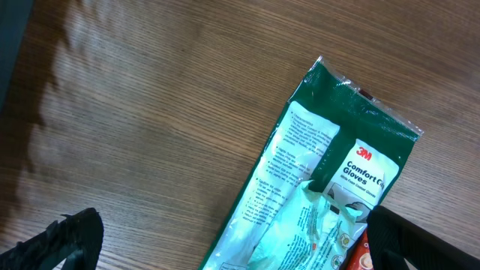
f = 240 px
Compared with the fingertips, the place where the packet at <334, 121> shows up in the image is higher.
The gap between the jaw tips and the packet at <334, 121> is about 7 inches.
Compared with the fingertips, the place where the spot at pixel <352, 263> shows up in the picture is lower.
